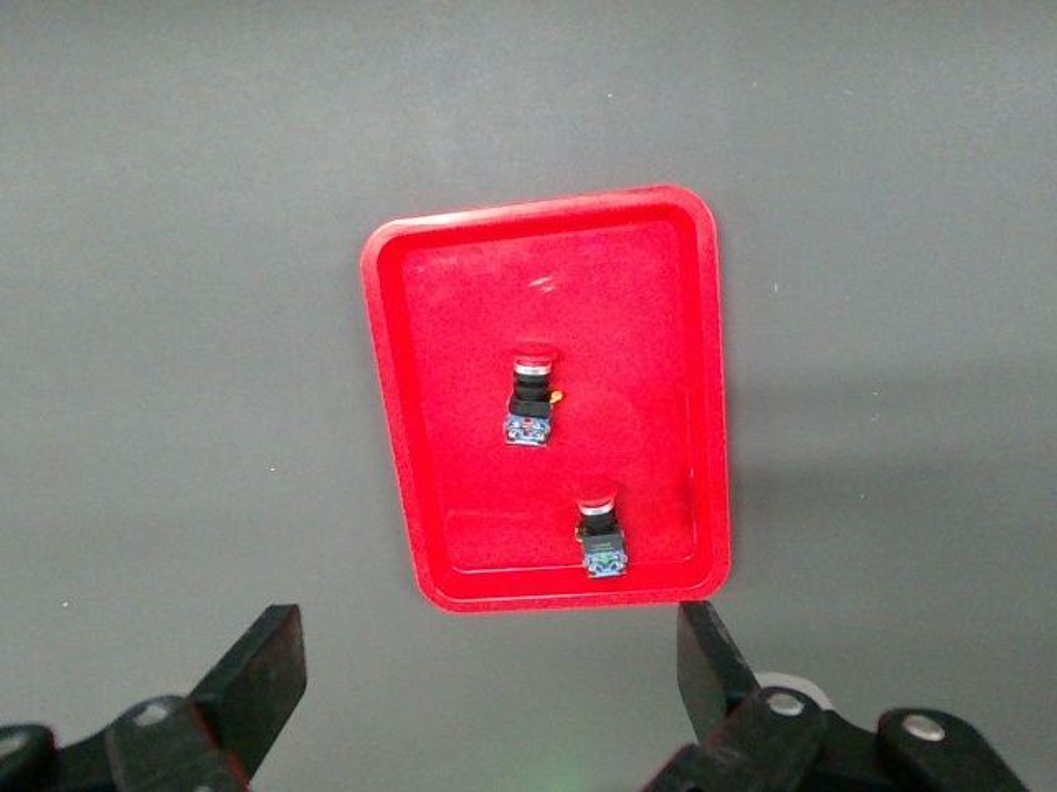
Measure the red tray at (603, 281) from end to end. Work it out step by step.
True size ~ 33.2 cm
Edge pixels: (532, 204), (584, 605)
Apparent size = sqrt((584 - 532)**2 + (605 - 204)**2) = 404 px
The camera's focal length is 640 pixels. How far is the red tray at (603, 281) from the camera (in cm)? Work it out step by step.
Depth = focal length * true size / apparent size = 640 * 33.2 / 404 = 52.6 cm
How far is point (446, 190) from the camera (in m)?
0.49
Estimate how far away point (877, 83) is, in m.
0.45
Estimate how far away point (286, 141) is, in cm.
49.3
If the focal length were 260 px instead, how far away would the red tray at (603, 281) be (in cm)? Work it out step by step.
Depth = focal length * true size / apparent size = 260 * 33.2 / 404 = 21.4 cm
